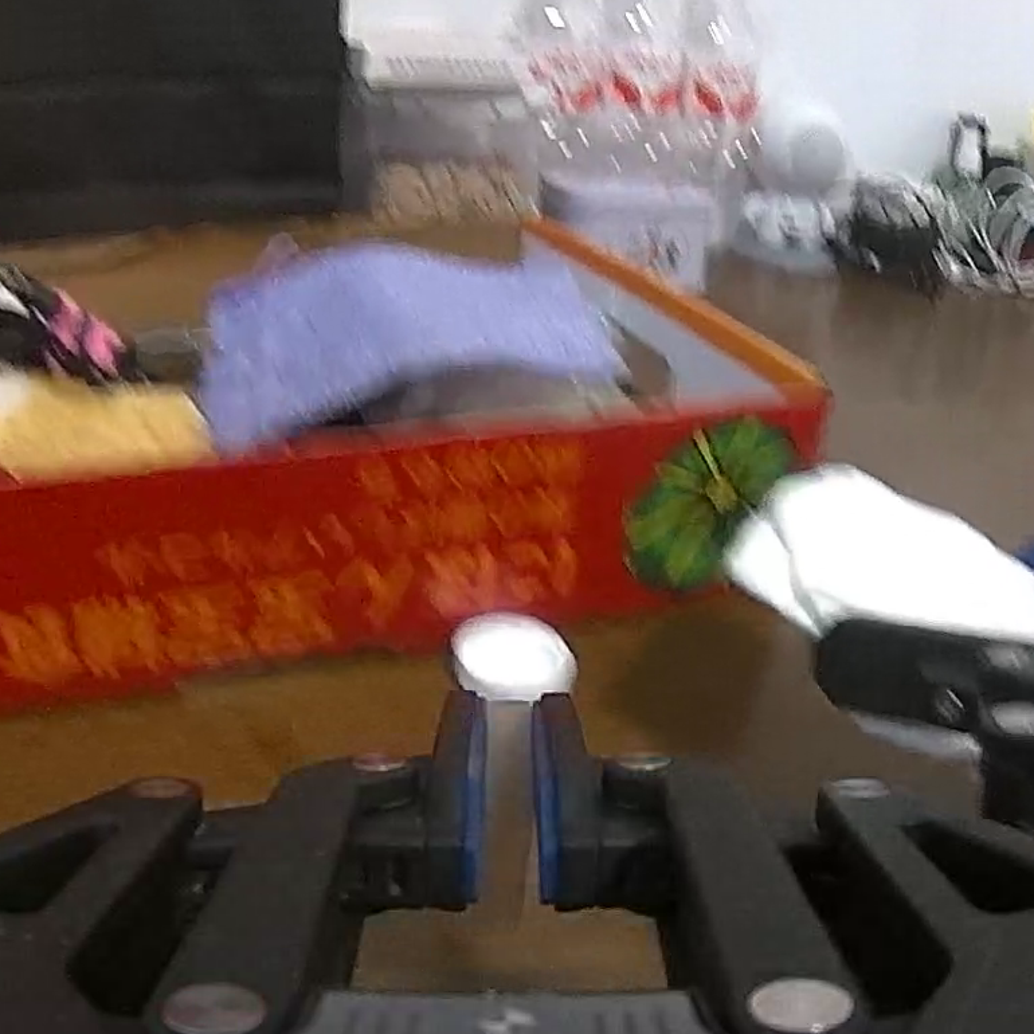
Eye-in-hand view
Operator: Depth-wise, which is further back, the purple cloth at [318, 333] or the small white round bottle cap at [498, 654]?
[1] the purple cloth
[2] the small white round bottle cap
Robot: [1]
